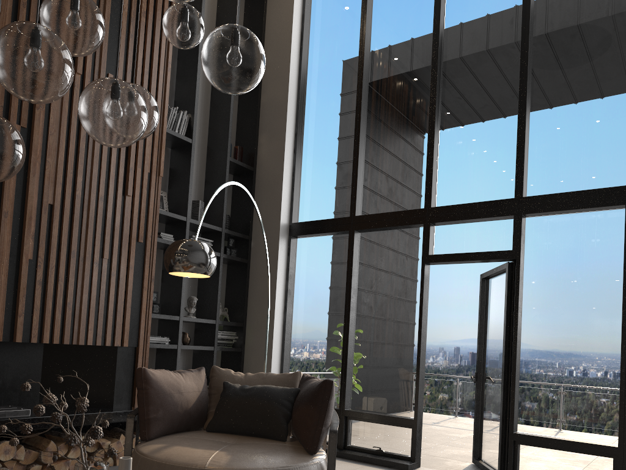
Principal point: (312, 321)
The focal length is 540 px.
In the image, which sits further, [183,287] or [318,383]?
[183,287]

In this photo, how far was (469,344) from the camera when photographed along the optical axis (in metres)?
22.6

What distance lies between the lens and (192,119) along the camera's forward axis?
18.3 feet

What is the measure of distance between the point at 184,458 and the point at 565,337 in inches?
128

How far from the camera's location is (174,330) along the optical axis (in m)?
5.49

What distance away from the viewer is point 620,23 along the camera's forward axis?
14.6ft

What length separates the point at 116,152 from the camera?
4.65 meters

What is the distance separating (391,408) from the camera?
5396 millimetres

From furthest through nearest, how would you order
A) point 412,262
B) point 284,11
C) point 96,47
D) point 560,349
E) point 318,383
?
point 284,11, point 412,262, point 560,349, point 318,383, point 96,47

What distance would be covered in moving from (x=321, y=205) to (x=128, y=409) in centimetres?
304

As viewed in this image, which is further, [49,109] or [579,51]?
[579,51]

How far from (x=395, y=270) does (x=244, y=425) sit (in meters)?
2.43

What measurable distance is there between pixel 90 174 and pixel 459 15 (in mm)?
3843

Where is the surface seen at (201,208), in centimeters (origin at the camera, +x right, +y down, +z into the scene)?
(-121, -124, 582)

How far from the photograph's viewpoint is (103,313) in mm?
4598

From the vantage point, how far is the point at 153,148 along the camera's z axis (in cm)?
497

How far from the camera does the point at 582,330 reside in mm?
4433

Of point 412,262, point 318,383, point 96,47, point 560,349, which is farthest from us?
point 412,262

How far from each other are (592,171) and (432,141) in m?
1.48

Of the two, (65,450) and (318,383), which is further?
(65,450)

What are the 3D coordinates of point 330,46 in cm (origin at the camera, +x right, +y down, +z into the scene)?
(20, -319, 619)

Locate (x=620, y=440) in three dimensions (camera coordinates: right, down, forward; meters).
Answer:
(2.37, 0.92, 4.13)

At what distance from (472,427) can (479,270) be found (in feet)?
50.5
